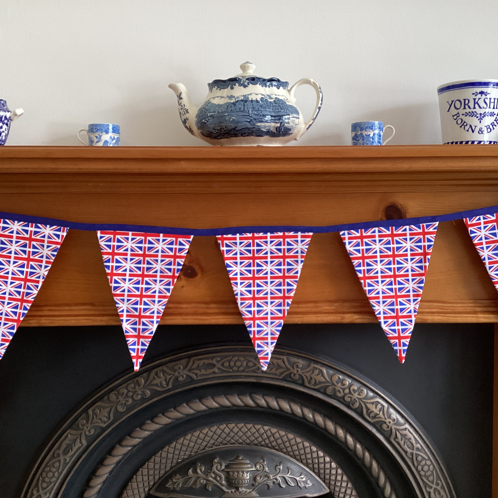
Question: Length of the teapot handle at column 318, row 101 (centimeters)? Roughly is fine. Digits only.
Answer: 9

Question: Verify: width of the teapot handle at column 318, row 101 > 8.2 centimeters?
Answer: no

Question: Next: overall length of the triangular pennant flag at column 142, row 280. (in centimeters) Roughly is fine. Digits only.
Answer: 21

